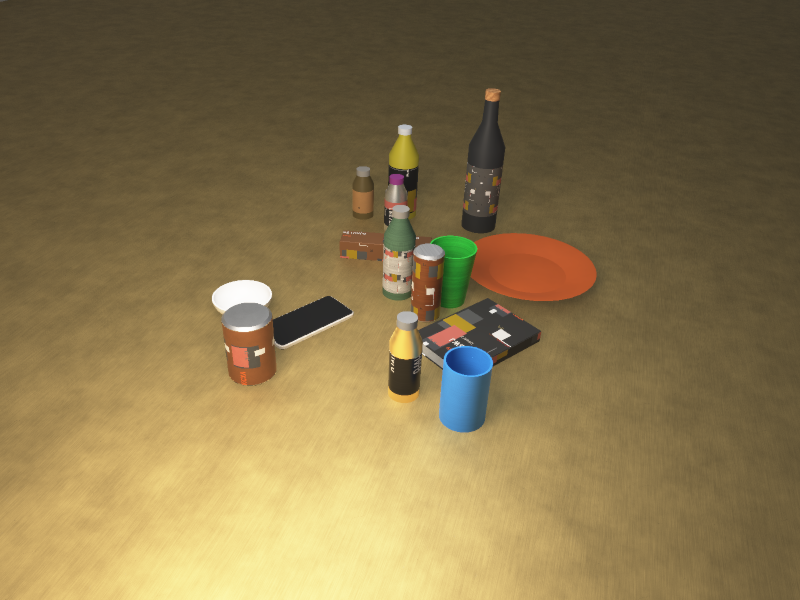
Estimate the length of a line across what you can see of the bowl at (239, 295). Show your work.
Actual span ≈ 10.2 cm
Opposite edges: (212, 300), (270, 290)
Span in pixels = √((270 − 212)² + (300 − 290)²) = 59 px
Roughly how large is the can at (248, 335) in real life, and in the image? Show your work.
Actual span ≈ 12.5 cm
Opposite edges: (244, 303), (255, 384)
Span in pixels = √((255 − 244)² + (384 − 303)²) = 82 px
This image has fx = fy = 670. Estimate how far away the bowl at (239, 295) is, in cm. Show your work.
Distance = focal length × actual span / span in pixels = 670 × 10.2 / 59 = 115.8 cm
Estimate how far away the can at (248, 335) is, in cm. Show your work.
Distance = focal length × actual span / span in pixels = 670 × 12.5 / 82 = 102.1 cm
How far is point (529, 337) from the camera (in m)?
1.125
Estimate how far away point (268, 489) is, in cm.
86.4
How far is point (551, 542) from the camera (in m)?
0.812
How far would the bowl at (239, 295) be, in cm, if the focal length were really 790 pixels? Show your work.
Distance = focal length × actual span / span in pixels = 790 × 10.2 / 59 = 136.6 cm
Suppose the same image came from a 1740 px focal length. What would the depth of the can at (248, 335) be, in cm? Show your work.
Distance = focal length × actual span / span in pixels = 1740 × 12.5 / 82 = 265.2 cm
